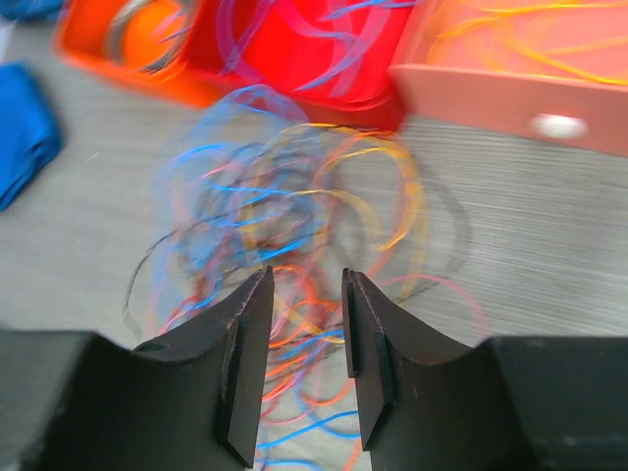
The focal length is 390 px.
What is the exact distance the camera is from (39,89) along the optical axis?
481 millimetres

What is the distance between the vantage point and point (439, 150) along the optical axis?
0.271 metres

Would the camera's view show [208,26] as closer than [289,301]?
No

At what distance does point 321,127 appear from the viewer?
31.2 cm

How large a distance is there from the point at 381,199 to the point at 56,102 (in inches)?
17.46

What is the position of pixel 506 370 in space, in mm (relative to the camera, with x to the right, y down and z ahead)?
(17, 12, 33)

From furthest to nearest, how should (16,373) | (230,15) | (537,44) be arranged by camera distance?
(230,15) > (537,44) > (16,373)

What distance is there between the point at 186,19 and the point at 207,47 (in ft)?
0.329

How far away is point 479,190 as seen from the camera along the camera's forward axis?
25.6 cm

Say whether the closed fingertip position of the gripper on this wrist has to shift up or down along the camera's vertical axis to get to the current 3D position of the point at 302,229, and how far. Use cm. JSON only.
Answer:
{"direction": "up", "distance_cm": 2.3}

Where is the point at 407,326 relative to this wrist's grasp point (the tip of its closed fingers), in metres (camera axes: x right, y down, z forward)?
(0.024, 0.003, -0.059)

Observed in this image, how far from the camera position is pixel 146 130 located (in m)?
0.399

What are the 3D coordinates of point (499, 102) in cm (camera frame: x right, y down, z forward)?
(10.6, -7.6, 21.9)

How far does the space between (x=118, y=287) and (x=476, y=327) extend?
0.327 meters

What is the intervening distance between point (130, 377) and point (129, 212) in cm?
38.6

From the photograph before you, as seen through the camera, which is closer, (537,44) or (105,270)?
(537,44)

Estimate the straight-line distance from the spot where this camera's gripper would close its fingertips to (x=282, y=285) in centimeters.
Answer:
15.5

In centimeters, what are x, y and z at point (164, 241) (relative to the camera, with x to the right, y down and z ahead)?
(-14.3, 0.6, 36.3)

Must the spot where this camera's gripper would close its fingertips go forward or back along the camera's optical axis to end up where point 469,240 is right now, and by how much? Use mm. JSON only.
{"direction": "forward", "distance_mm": 104}

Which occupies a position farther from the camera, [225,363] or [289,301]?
[289,301]

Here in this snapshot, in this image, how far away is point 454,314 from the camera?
0.249m

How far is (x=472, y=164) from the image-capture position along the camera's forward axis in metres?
0.260

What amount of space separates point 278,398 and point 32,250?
0.357 metres

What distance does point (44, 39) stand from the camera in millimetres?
513

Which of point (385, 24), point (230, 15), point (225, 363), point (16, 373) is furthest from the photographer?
point (230, 15)

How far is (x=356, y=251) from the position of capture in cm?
28.3

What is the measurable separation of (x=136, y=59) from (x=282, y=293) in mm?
318
